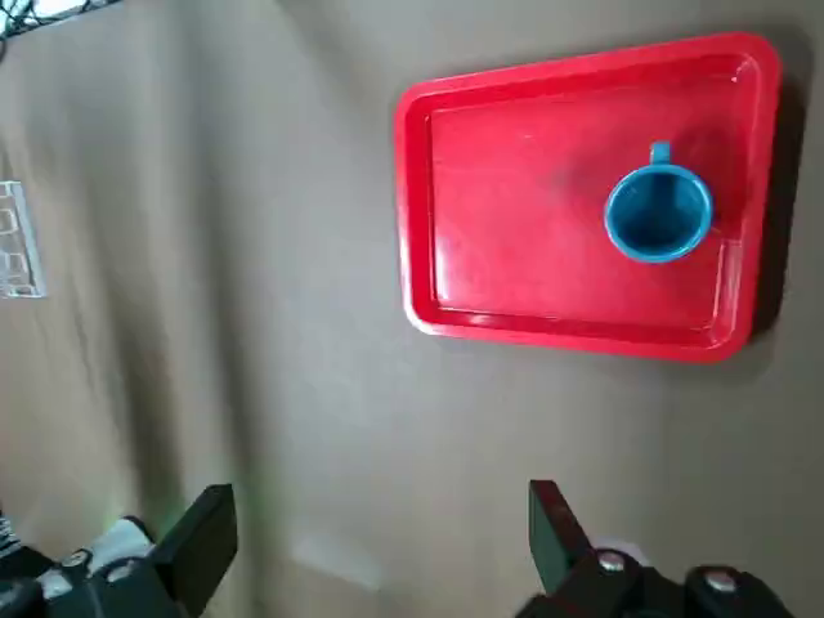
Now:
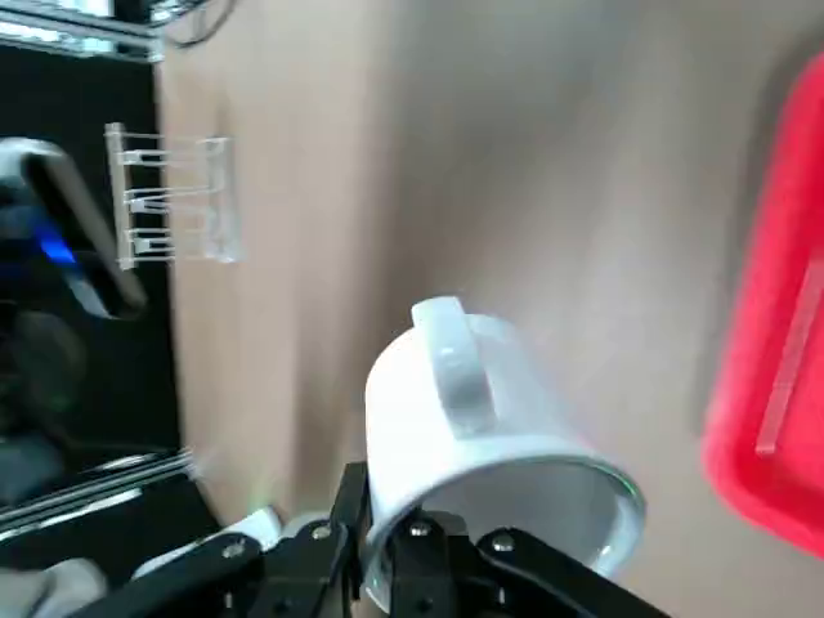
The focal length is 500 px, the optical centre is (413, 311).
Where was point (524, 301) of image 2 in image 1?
[300, 259]
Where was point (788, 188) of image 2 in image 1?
[401, 165]
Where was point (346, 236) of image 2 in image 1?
[160, 246]
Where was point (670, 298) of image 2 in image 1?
[374, 234]
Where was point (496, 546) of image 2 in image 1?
on the gripper
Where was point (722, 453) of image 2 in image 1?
[411, 307]
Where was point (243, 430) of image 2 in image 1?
[80, 459]
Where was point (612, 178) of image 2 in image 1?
[332, 173]
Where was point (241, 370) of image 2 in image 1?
[67, 400]
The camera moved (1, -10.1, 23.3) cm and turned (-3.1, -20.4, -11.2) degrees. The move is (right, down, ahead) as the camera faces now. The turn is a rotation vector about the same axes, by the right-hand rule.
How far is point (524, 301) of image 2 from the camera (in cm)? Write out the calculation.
Same point in image 1: (300, 259)
Lens distortion: small
Without the rotation = (300, 259) rotated by (3.1, 20.4, 11.2) degrees = (494, 229)
Disparity in y = 229 - 301 = -72 px
Pixels from centre = 229 - 311 = -82 px
Depth = (focal length × move down - pixels from centre × move ahead) / disparity = (500 × (-10.1) - (-82) × 23.3) / (-72) = (-5050 - (-1910.6)) / (-72) = -3139.4 / (-72) = 43.6 cm
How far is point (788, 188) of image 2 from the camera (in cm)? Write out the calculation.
Same point in image 1: (401, 165)
Lens distortion: small
Without the rotation = (401, 165) rotated by (3.1, 20.4, 11.2) degrees = (621, 143)
Disparity in x = 621 - 788 = -167 px
Pixels from centre = 621 - 413 = 208 px
Depth = (focal length × move right - pixels from centre × move ahead) / disparity = (500 × 1 - 208 × 23.3) / (-167) = (500 - 4846.4) / (-167) = -4346.4 / (-167) = 26.0 cm
